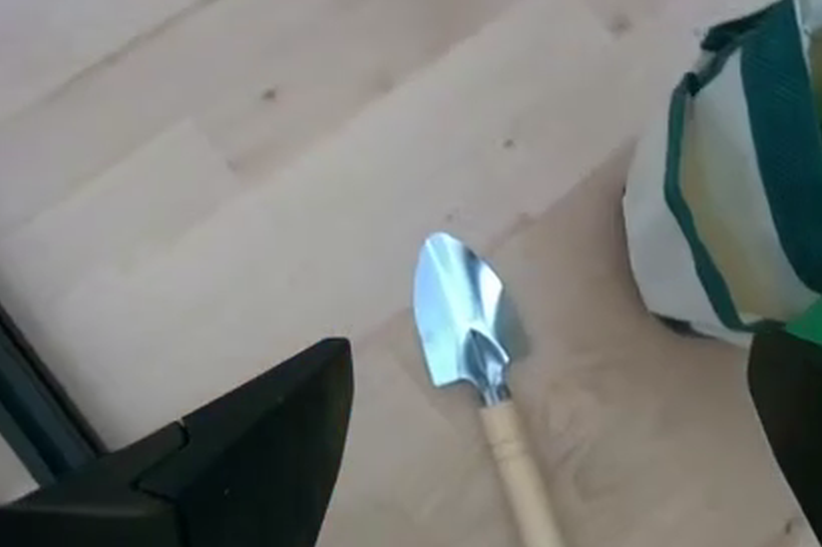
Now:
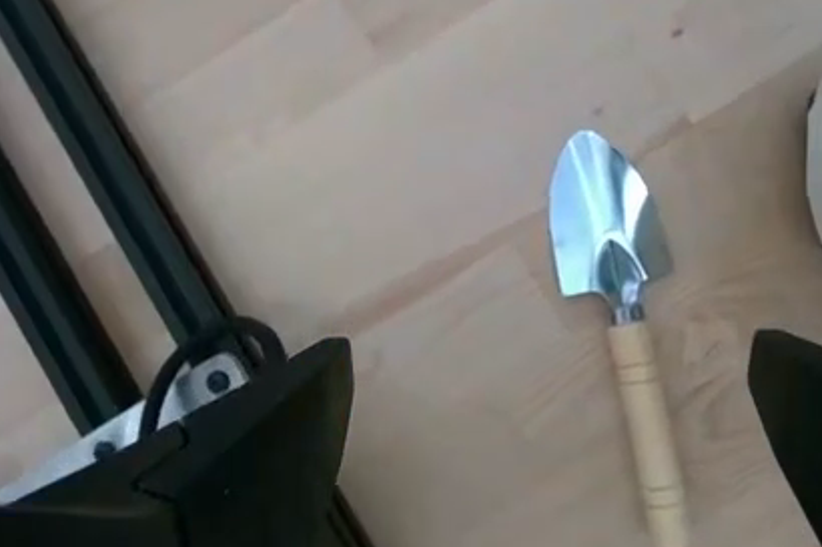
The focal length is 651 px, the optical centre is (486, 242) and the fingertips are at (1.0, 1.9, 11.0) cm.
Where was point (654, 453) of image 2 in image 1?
[535, 520]
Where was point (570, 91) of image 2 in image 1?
[421, 199]
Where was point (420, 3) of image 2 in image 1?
[277, 130]
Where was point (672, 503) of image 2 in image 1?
out of view
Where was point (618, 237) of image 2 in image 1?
[479, 326]
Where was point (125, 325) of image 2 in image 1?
out of view
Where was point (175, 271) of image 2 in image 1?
[38, 412]
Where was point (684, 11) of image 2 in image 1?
[510, 127]
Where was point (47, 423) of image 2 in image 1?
out of view
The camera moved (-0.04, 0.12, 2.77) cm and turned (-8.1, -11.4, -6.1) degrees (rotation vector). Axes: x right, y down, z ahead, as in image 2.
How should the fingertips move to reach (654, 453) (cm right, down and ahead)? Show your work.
In image 1: (535, 520)
Lens distortion: small, but the shift is too small to rely on once the turn is undone
Depth by eye ≈ 26.2 cm
Right of the camera = (x - centre x) · depth / focal length = (654 - 486) · 26.2 / 651 = 6.8 cm
Down from the camera = (y - centre y) · depth / focal length = (453 - 242) · 26.2 / 651 = 8.5 cm
Offset = (right, down, depth) - fingertips = (6.8, 8.5, 26.2) - (1.0, 1.9, 11.0) = (5.8, 6.6, 15.2) cm
If I closed now, would that point be between the fingertips? no
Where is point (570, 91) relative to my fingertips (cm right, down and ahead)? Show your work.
In image 1: (421, 199)
Lens distortion: small, but the shift is too small to rely on once the turn is undone
Depth by eye ≈ 27.8 cm
Right of the camera = (x - centre x) · depth / focal length = (570 - 486) · 27.8 / 651 = 3.6 cm
Down from the camera = (y - centre y) · depth / focal length = (91 - 242) · 27.8 / 651 = -6.4 cm
Offset = (right, down, depth) - fingertips = (3.6, -6.4, 27.8) - (1.0, 1.9, 11.0) = (2.6, -8.3, 16.8) cm
If I closed now, would that point be between the fingertips? no
